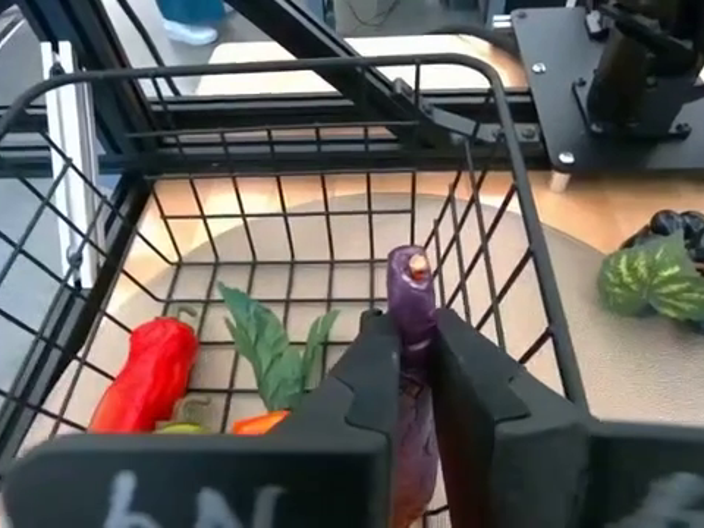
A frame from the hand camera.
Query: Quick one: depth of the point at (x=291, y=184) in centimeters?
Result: roughly 35.7 centimeters
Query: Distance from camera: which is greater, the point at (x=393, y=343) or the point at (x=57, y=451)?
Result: the point at (x=393, y=343)
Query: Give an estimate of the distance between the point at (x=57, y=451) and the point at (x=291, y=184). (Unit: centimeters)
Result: roughly 33.2 centimeters
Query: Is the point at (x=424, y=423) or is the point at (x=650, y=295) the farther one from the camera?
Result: the point at (x=650, y=295)
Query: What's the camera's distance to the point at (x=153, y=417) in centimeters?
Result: roughly 22.5 centimeters
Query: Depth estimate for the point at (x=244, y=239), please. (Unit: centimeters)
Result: roughly 32.5 centimeters
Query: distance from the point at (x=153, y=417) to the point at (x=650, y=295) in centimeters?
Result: roughly 25.6 centimeters
